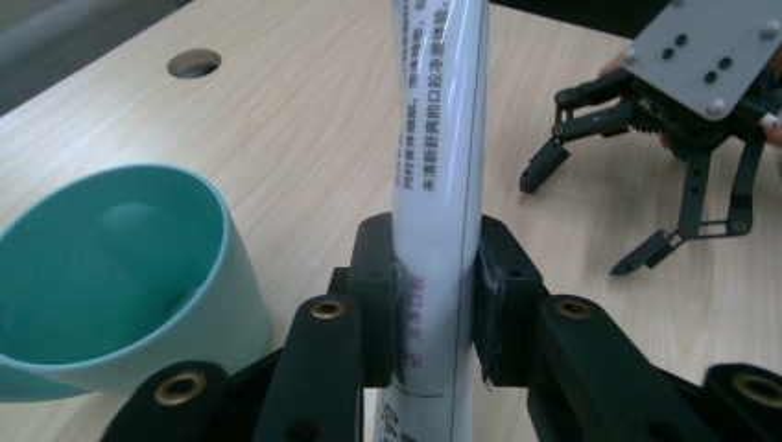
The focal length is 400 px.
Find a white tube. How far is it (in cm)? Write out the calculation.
Position in the image: (425, 411)
Edges: (393, 219), (478, 222)
Apparent size = √((478 − 393)² + (222 − 219)²) = 85 px
True size ≈ 1.9 cm
Distance from the camera = focal length × true size ÷ apparent size = 400 × 1.9 ÷ 85 = 8.9 cm
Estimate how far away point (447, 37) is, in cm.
7.9
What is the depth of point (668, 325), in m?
0.241
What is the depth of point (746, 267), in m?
0.266
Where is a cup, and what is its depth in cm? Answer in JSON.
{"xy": [131, 299], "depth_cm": 20.6}
